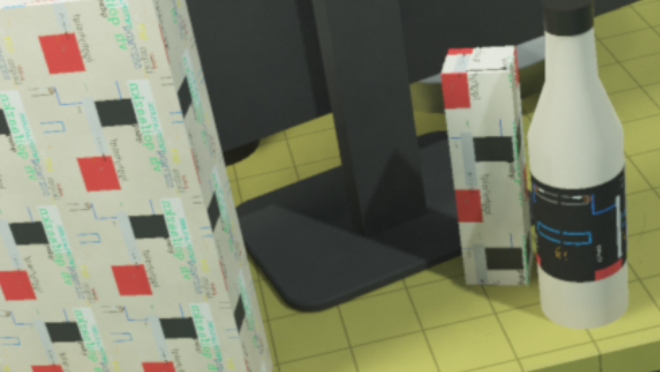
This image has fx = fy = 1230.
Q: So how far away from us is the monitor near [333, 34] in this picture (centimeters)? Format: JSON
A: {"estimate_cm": 87.3}
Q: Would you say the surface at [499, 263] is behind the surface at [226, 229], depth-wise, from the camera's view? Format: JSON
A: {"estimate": true}
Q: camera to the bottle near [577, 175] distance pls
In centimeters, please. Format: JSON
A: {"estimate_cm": 78.2}
